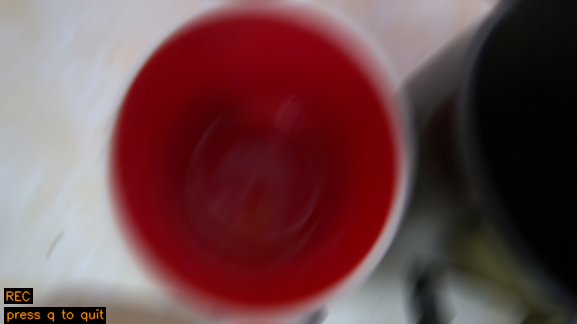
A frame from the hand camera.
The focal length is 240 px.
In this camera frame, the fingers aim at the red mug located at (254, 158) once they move up.
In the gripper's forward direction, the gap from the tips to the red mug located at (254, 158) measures 0.057 m.
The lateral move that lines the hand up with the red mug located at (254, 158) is 0.004 m to the left.
